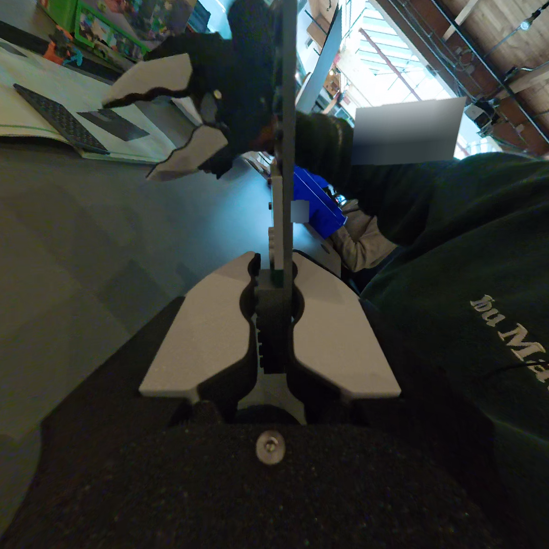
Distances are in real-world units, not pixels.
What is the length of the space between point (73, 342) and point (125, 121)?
0.35m

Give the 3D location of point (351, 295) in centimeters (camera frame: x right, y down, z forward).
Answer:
(2.9, 0.8, 9.6)

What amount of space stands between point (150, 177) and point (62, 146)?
0.08m

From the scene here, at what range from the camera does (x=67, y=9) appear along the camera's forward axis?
0.39m

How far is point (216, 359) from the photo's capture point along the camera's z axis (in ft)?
0.23

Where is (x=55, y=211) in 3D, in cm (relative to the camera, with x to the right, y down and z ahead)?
(-16.8, -4.8, 19.4)

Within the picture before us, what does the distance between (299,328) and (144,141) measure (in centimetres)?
40.0

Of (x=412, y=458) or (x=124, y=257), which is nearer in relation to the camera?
(x=412, y=458)

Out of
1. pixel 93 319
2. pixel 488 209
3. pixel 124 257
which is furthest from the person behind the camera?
pixel 488 209

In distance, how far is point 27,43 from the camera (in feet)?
1.05

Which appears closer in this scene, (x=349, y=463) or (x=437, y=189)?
(x=349, y=463)

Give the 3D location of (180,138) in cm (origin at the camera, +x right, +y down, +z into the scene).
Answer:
(-17.8, -25.8, 47.7)

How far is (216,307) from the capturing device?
0.09m

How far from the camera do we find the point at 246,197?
52.1 cm

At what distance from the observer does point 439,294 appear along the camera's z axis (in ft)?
0.87

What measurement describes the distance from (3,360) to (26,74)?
0.32 metres

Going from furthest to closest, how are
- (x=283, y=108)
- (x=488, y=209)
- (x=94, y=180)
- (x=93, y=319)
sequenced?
(x=488, y=209) > (x=94, y=180) > (x=93, y=319) > (x=283, y=108)

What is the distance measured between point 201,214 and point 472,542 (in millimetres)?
357

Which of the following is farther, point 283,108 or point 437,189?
point 437,189

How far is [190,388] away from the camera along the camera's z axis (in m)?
0.06

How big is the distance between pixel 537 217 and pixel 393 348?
29.5cm

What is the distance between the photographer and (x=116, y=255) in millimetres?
206

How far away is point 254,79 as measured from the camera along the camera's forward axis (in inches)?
8.90
